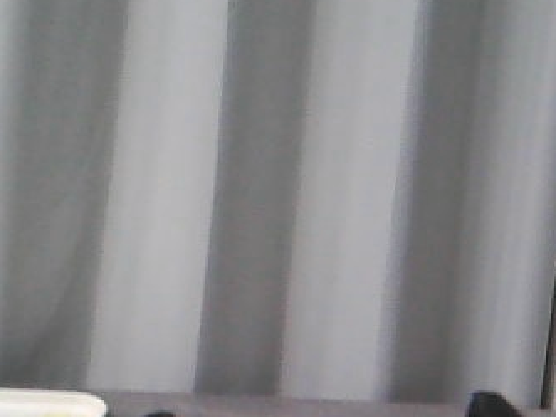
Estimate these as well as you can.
Q1. How far into the scene is point x=432, y=130, counting from the camera?
A1. roughly 74.4 cm

Q2. Camera-to-point x=24, y=7 range?
A2. roughly 72.8 cm

Q3. What's the depth of point x=269, y=263 in this frame?
A3. roughly 79.1 cm

Q4. Estimate depth: point x=115, y=69.
A4. roughly 78.3 cm

